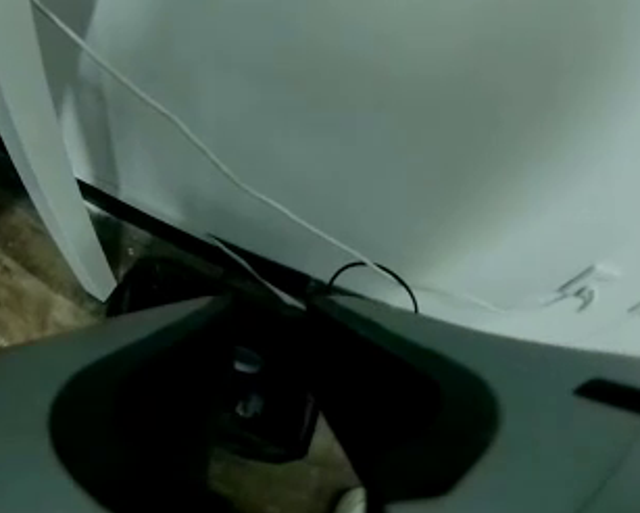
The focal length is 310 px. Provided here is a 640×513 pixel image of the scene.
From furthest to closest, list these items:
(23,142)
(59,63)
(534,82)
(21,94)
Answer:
(59,63), (534,82), (23,142), (21,94)

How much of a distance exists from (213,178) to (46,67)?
1.210ft

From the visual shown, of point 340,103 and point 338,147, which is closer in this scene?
point 340,103

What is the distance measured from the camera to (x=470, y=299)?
2.117 feet

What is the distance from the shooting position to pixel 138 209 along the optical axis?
0.672 metres

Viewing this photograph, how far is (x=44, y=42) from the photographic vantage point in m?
0.307

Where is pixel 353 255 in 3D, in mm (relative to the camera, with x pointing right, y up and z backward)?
(60, 1, -590)

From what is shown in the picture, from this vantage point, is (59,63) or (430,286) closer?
(59,63)

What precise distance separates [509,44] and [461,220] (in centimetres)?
26.3

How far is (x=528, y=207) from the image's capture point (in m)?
0.419

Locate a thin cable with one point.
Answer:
(372,265)

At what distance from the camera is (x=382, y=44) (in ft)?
0.878

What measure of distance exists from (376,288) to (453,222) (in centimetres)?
24.2

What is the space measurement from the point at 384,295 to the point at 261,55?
0.526m

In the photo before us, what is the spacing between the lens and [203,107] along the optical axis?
372 millimetres

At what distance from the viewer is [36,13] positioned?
0.854 ft

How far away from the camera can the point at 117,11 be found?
0.261 meters

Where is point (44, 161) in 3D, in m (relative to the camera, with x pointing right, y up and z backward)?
(-0.295, 0.080, -0.255)
